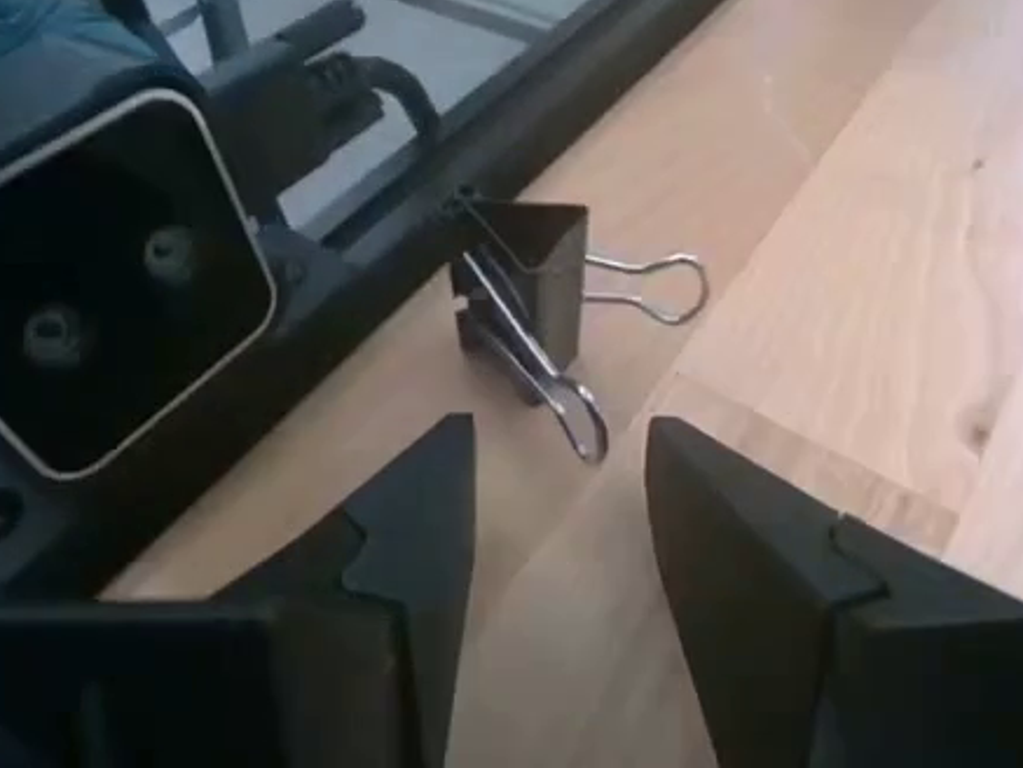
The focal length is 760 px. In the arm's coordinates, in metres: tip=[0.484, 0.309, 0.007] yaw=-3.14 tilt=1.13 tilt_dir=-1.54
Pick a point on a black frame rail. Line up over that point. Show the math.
Black frame rail: at (443, 148)
Spot straight below the gripper: (562, 482)
Error right in the image ≈ -0.020 m
Error up in the image ≈ 0.074 m
Image right, in the arm's axes = (cos(yaw), sin(yaw)) = (cos(-3.14), sin(-3.14)) = (-1.000, -0.002)
Image up, in the arm's axes = (-sin(yaw), cos(yaw)) = (0.002, -1.000)
Move = error right × image right + error up × image up = -0.020 × (-1.000, -0.002) + 0.074 × (0.002, -1.000) = (0.020, -0.074) m
Goal = tip + move = (0.484, 0.309) + (0.020, -0.074) = (0.504, 0.235) m
Distance to move = √(0.020² + (-0.074)²) = 0.077 m
Lined up to begin with (within 0.02 m)? 0.077 ≥ 0.02, so no
